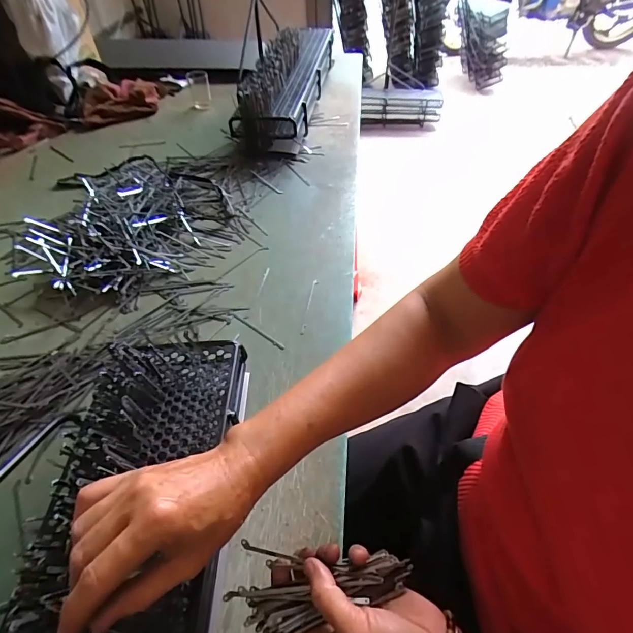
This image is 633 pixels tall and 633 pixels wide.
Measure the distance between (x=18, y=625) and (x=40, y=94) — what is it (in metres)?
1.211

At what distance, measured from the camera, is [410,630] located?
0.257m

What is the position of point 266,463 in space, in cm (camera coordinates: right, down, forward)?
(-3.5, 10.4, 27.7)

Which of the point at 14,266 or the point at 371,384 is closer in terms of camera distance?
the point at 371,384

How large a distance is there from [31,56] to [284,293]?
38.50 inches

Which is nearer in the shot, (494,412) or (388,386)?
(388,386)

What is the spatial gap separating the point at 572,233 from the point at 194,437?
1.132ft

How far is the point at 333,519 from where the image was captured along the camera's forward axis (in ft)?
1.316

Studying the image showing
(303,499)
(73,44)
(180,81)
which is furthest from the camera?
(180,81)

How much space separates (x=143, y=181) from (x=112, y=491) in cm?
67.5

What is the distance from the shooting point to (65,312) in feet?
1.952

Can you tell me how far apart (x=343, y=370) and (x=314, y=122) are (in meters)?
0.875

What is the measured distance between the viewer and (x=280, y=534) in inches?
15.47

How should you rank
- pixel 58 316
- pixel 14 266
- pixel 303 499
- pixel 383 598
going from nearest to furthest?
pixel 383 598 → pixel 303 499 → pixel 58 316 → pixel 14 266

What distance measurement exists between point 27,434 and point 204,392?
249 mm

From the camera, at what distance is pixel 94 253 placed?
0.626 metres

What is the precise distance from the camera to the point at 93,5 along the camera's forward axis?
169.2cm

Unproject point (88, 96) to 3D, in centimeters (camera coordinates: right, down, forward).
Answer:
(-60.7, -58.6, 103.9)

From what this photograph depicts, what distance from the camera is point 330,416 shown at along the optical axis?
30.5 centimetres

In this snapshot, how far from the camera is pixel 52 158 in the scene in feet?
3.028

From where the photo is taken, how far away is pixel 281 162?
88.0 cm

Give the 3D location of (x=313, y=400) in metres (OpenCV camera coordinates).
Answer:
(-0.003, 0.065, 0.306)
